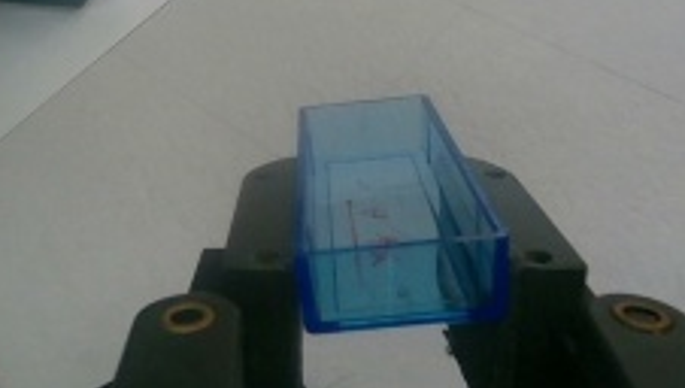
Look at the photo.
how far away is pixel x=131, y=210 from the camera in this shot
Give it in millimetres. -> 210 mm.
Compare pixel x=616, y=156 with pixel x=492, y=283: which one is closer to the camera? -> Pixel x=492, y=283.
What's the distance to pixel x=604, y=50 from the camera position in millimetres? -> 228 mm.
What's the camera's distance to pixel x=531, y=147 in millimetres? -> 210 mm.
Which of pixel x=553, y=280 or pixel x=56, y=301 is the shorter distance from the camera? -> Pixel x=553, y=280.
